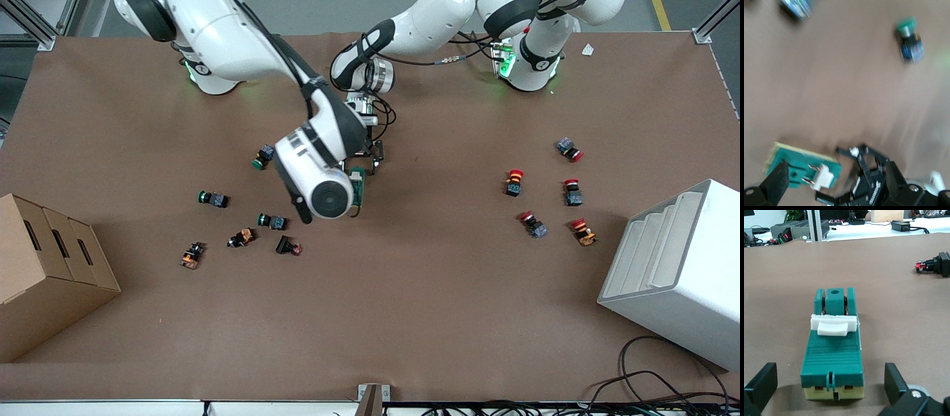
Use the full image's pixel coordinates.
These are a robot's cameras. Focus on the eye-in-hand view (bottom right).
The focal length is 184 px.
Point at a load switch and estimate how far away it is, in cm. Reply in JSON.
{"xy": [834, 341], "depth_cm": 15.2}
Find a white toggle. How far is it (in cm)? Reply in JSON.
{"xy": [834, 324], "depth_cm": 16.1}
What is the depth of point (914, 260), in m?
0.420
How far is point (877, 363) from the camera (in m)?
0.166
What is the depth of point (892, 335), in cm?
19.8
